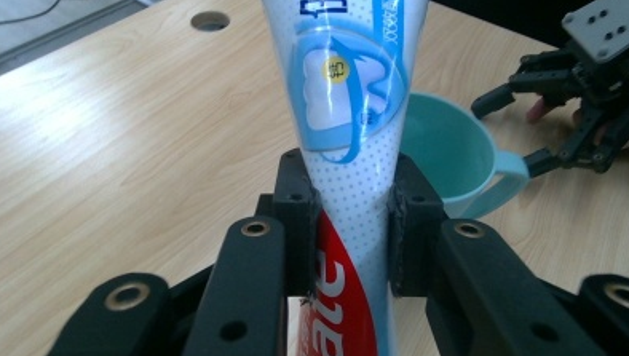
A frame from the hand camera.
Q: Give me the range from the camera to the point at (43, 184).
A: The camera sees the point at (43, 184) at a depth of 28.5cm.
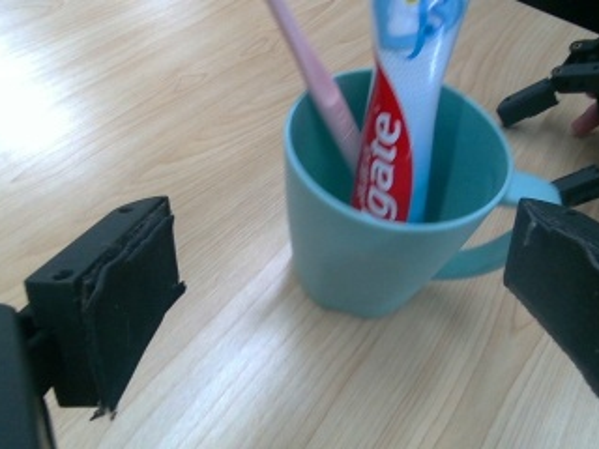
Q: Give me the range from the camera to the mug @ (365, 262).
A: The camera sees the mug @ (365, 262) at a depth of 16.0cm.
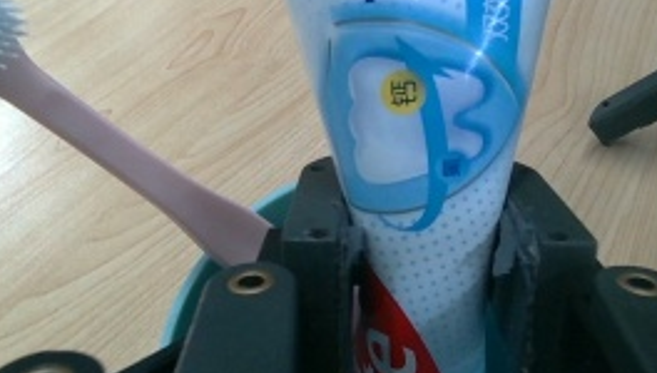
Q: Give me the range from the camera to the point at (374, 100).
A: The camera sees the point at (374, 100) at a depth of 7.8cm.
